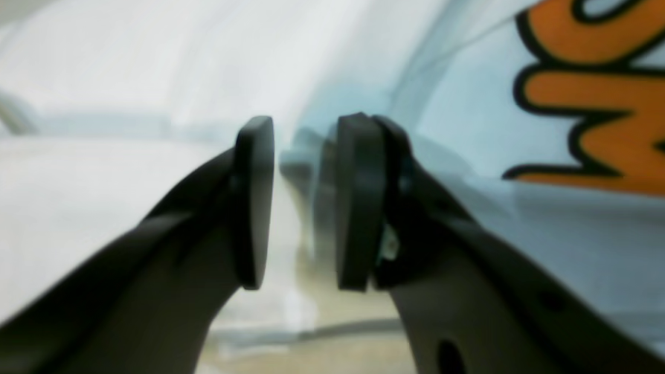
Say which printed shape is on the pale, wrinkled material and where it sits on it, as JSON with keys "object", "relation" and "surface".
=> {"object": "orange shape with a dark outline", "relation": "on", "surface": "pale wrinkled material"}
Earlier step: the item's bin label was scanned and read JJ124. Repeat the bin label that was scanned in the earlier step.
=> The scanned bin label was JJ124.
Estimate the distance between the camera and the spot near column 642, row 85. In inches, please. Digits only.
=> 4.6
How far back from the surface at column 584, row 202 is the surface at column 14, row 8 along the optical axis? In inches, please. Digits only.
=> 1.3
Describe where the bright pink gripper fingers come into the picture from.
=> The bottom edge, but they're black, not pink.
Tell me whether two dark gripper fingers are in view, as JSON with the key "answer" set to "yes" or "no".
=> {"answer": "yes"}
